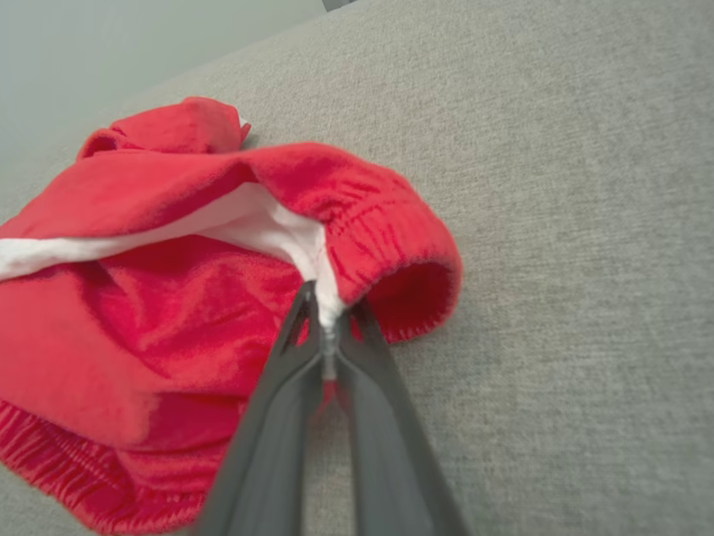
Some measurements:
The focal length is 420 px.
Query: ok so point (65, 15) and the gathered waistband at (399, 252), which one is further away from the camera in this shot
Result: Point (65, 15).
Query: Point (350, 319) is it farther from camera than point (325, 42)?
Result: No.
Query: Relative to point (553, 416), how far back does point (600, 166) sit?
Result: 0.032 m.
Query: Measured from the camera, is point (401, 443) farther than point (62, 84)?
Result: No.
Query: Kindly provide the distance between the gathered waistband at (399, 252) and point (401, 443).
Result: 0.040 m.
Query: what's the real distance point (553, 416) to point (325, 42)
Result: 0.263 m.
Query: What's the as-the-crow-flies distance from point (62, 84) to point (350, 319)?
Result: 0.943 m.
